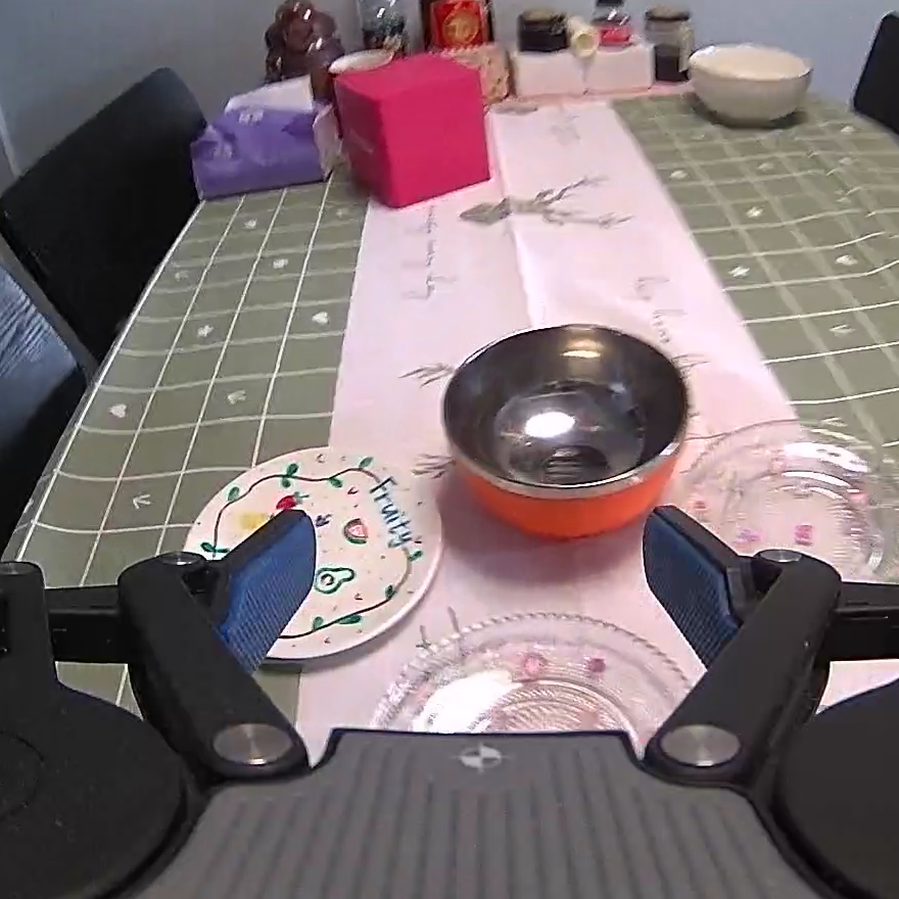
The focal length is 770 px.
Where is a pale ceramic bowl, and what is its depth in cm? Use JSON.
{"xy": [744, 85], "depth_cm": 77.8}
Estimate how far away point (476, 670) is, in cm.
33.6
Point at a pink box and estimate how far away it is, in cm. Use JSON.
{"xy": [410, 117], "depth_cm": 69.1}
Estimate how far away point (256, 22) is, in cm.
97.8
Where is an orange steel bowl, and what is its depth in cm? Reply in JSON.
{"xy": [563, 422], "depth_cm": 41.4}
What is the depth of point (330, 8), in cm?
97.1
